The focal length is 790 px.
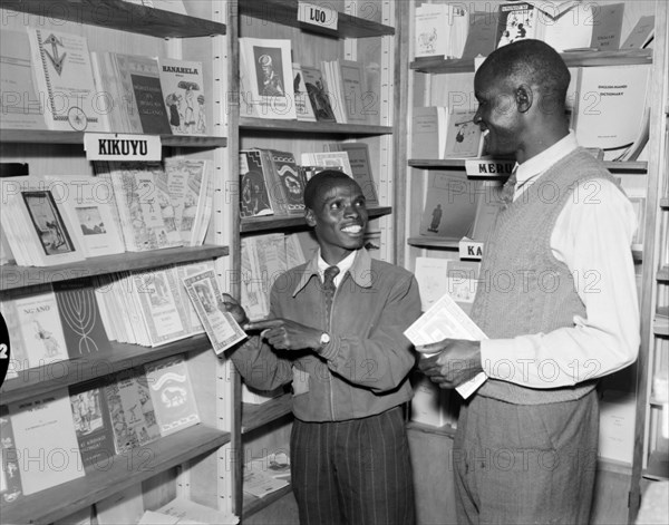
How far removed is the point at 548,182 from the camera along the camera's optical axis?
6.62 feet

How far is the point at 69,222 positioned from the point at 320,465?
110cm

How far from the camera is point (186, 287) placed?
2580 millimetres

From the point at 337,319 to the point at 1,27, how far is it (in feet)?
4.41

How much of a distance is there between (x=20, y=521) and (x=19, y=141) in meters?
1.03

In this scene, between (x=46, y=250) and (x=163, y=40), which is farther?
(x=163, y=40)

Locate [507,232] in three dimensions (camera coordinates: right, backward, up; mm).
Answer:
(457, -2092, 79)

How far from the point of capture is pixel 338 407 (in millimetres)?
2561

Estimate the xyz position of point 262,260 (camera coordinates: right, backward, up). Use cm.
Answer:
(-28, -313, 1)

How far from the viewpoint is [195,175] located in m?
2.73

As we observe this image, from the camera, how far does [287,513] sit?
332 centimetres

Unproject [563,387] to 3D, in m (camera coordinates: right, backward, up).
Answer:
(0.59, -2.04, -0.32)

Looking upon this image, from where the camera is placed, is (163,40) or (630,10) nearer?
(163,40)

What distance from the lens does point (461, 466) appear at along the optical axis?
222 centimetres

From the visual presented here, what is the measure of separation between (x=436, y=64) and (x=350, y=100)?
1.38 ft

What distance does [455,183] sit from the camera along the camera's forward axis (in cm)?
375

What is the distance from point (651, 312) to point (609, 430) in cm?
62

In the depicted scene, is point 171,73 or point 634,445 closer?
point 171,73

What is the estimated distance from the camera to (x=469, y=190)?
3721mm

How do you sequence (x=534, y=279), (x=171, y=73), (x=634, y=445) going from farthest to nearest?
(x=634, y=445)
(x=171, y=73)
(x=534, y=279)

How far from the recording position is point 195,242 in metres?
2.76

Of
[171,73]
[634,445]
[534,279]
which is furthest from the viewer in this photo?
[634,445]

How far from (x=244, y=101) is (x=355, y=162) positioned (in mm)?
724
